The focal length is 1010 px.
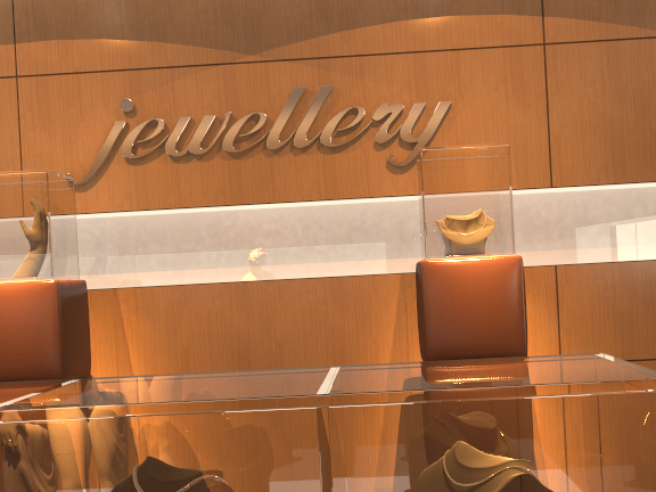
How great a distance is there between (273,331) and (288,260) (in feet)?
1.26

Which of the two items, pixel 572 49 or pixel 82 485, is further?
pixel 572 49

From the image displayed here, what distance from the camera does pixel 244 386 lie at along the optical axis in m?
2.02

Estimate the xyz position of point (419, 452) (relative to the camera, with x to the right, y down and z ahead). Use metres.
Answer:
(0.16, 0.37, 1.79)

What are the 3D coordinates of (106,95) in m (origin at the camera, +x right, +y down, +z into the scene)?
(-1.17, -0.80, 5.39)

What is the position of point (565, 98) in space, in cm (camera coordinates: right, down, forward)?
(123, -76, 526)

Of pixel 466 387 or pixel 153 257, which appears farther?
pixel 153 257

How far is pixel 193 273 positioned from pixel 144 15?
1.39 metres

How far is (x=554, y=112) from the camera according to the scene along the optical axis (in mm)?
5267

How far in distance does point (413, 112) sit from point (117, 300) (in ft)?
6.05

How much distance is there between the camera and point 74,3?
5.41m

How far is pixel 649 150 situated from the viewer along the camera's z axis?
17.2ft

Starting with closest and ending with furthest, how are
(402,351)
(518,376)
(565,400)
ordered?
(565,400)
(518,376)
(402,351)

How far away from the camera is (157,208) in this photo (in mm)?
5360

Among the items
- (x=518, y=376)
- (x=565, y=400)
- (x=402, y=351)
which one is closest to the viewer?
(x=565, y=400)

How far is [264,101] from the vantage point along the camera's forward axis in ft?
17.5

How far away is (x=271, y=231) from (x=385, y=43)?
1149 millimetres

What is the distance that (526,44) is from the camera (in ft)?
17.4

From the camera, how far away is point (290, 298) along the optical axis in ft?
17.4

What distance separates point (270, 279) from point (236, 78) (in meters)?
1.08

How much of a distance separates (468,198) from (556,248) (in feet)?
3.14

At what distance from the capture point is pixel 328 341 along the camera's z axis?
208 inches

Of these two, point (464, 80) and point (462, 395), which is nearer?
point (462, 395)
